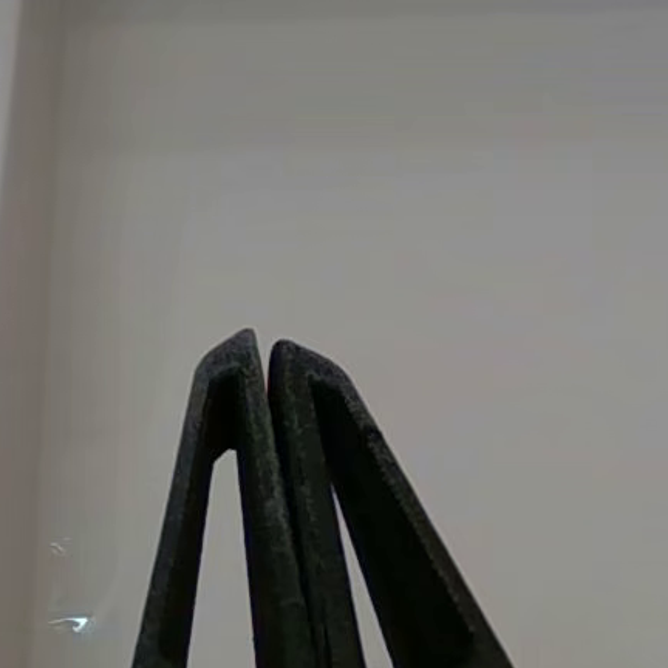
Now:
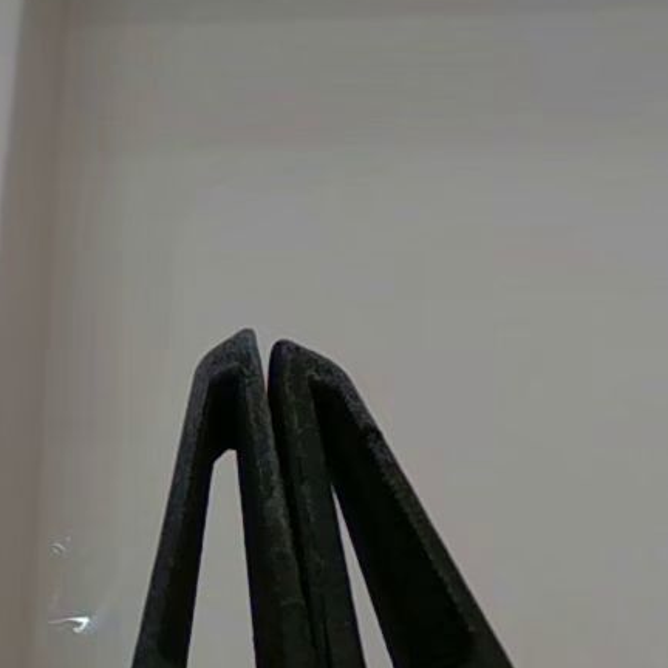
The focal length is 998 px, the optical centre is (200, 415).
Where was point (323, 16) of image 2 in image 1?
[322, 16]
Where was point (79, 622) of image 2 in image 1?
[78, 622]
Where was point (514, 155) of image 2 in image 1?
[512, 156]
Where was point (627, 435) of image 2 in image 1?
[623, 435]
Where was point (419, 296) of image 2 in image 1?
[417, 296]
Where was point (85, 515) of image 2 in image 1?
[84, 515]
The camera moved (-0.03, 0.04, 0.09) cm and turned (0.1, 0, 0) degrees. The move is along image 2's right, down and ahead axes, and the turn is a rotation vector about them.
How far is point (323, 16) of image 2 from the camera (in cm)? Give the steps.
In image 1: (322, 16)
Lens distortion: small
Corrected for the turn = (322, 16) rotated by (-0.1, 0, 0) degrees = (322, 18)
Shift in y = 18 - 16 = 2 px, too small to triangulate
Depth by eye ≈ 39.3 cm
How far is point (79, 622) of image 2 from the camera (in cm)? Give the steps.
In image 1: (78, 622)
Lens distortion: small
Corrected for the turn = (78, 622) rotated by (-0.1, 0, 0) degrees = (78, 624)
Shift in y = 624 - 622 = 2 px, too small to triangulate
Depth by eye ≈ 26.3 cm
